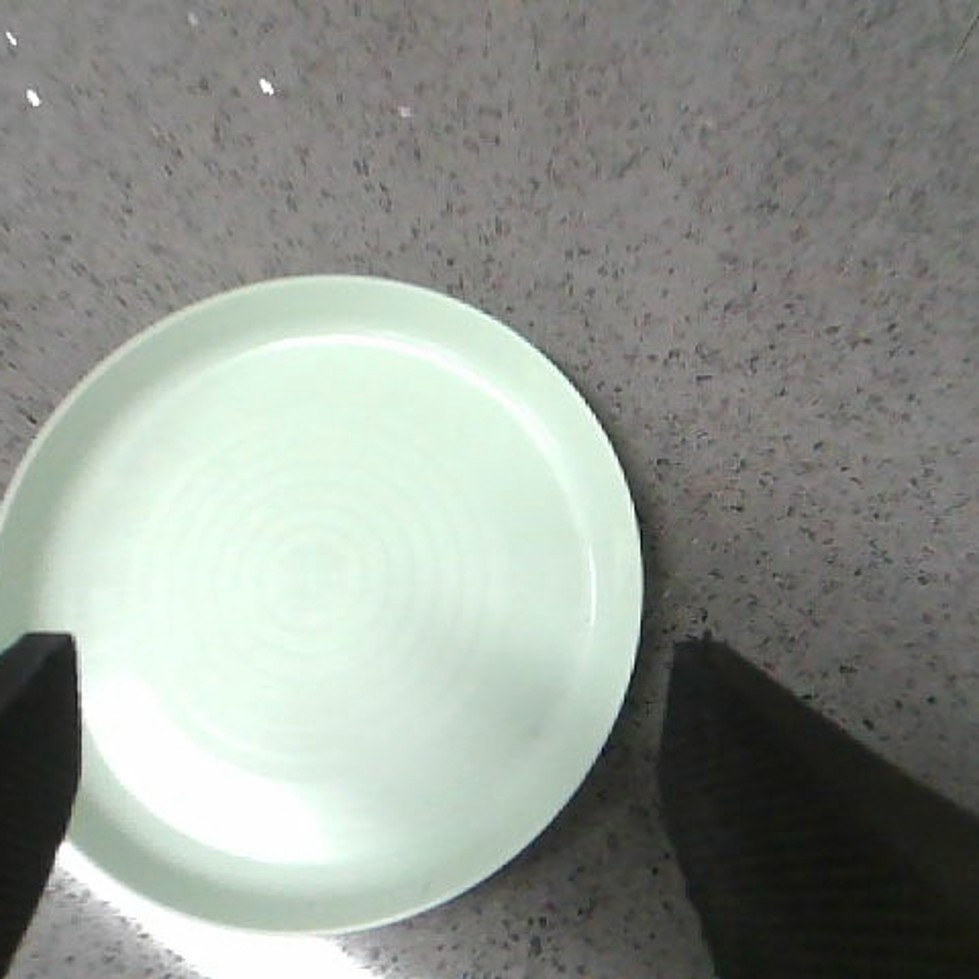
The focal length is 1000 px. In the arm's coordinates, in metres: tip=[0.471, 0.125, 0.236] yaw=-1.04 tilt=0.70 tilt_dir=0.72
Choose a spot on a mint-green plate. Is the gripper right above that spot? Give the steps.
Mint-green plate: pixel (311, 602)
Spot straight below the gripper: (457, 745)
Error right in the image ~ -0.043 m
Error up in the image ~ 0.040 m
Image right, in the arm's axes = (cos(yaw), sin(yaw)) = (cos(-1.04), sin(-1.04)) = (0.506, -0.862)
Image up, in the arm's axes = (-sin(yaw), cos(yaw)) = (0.862, 0.506)
Move = error right * image right + error up * image up = -0.043 * (0.506, -0.862) + 0.040 * (0.862, 0.506) = (0.013, 0.057) m
New position = tip + move = (0.471, 0.125) + (0.013, 0.057) = (0.484, 0.182) m
Length of the move = sqrt(0.013**2 + 0.057**2) = 0.058 m
Lined up (within 0.02 m)? 0.058 >= 0.02, so no
